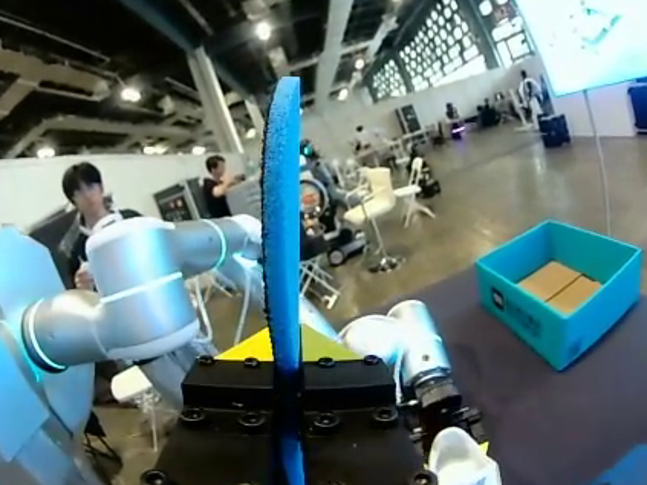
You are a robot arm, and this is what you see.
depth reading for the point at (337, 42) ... 21.0 ft.
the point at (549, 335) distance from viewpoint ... 1.7 ft.
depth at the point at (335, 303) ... 9.6 ft.
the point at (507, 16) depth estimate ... 16.5 ft.
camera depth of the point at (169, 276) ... 1.3 ft.
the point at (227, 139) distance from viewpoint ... 18.6 ft.
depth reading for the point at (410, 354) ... 1.9 ft.
